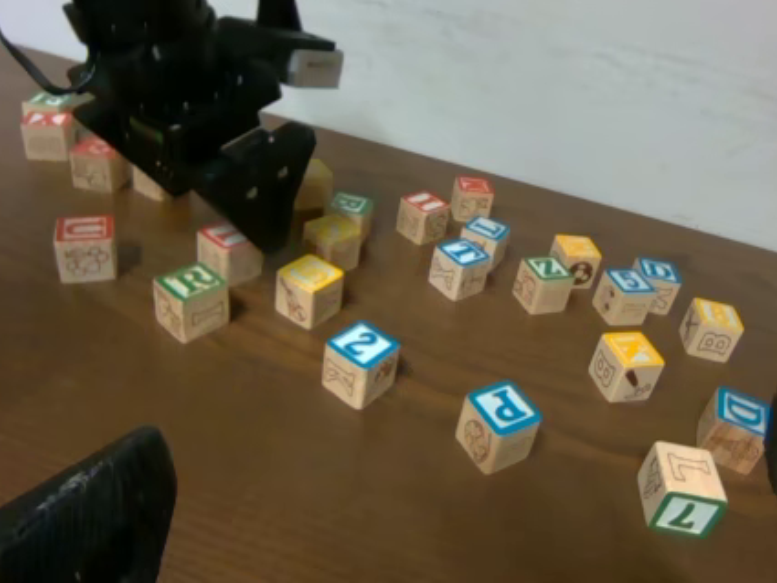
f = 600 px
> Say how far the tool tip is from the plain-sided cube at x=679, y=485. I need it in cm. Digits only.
22.4
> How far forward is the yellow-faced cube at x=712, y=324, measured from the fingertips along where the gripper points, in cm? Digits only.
27.9
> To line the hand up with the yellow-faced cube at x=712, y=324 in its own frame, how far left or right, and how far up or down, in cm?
right by 17.1, down by 14.4
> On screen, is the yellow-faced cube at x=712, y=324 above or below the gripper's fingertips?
above
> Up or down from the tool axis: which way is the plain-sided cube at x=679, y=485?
down
